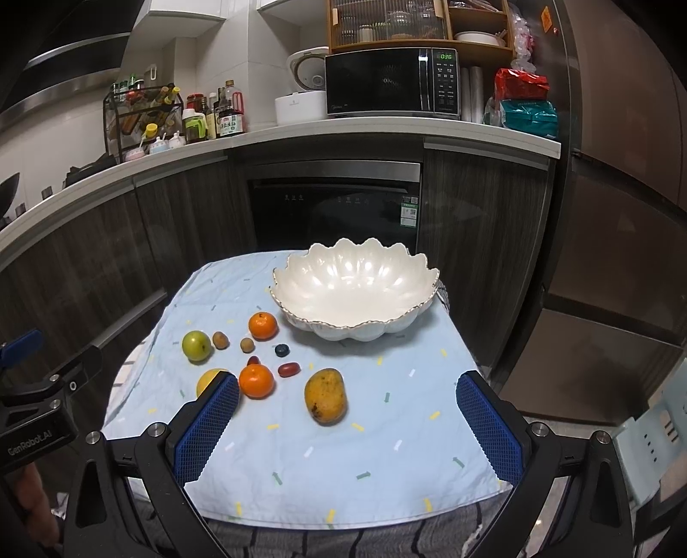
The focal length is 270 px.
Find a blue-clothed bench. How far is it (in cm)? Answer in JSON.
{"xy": [386, 429], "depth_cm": 27.0}
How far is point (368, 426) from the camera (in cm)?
27.6
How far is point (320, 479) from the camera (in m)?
0.221
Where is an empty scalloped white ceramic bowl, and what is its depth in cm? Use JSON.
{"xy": [356, 295], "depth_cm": 49.5}
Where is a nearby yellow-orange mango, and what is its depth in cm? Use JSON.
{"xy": [326, 396], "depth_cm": 27.8}
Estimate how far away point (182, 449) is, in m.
0.059
